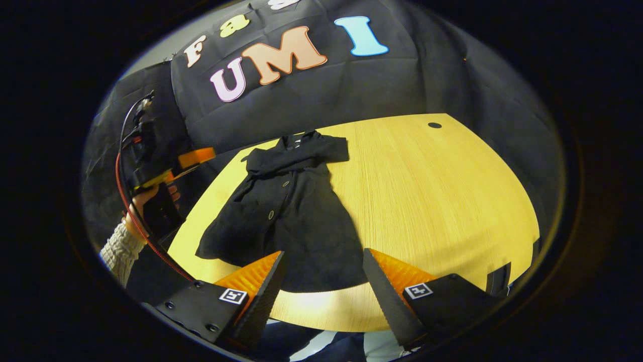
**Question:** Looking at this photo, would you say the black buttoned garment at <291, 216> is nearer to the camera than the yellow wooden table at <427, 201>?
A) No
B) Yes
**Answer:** A) No

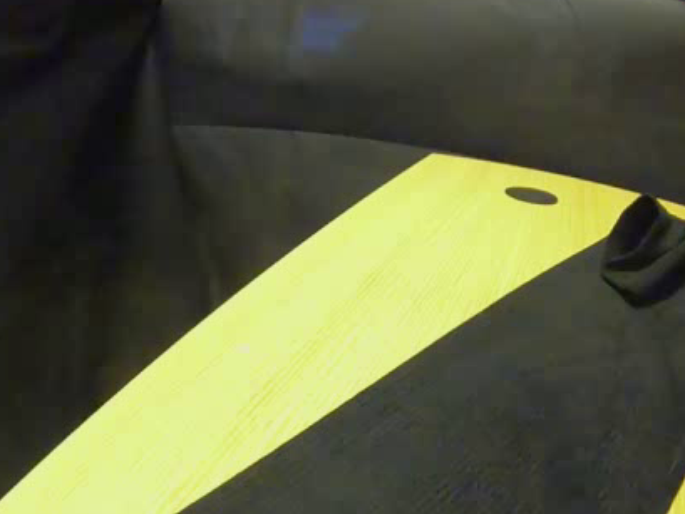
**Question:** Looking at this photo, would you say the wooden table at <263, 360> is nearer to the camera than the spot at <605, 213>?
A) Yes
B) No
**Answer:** A) Yes

